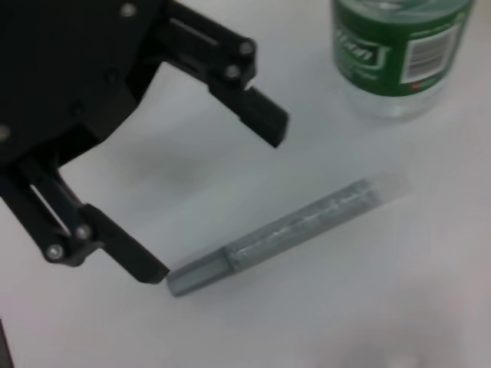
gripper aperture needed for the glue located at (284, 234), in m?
~0.015 metres.
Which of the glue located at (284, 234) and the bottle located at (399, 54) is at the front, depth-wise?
The bottle.
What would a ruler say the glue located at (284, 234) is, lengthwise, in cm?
~12.8 centimetres.
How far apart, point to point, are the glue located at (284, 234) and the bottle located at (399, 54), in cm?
~9.6 centimetres.
